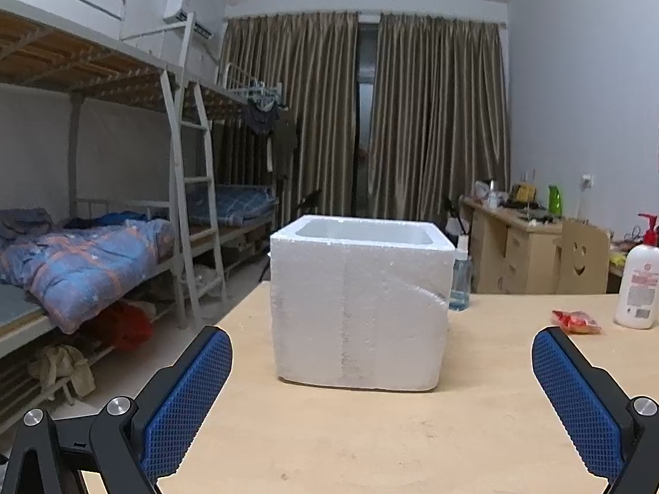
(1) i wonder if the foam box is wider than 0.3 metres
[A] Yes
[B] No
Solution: B
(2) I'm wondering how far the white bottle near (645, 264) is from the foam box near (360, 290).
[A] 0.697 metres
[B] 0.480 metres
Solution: B
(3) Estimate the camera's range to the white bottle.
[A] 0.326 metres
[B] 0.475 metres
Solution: B
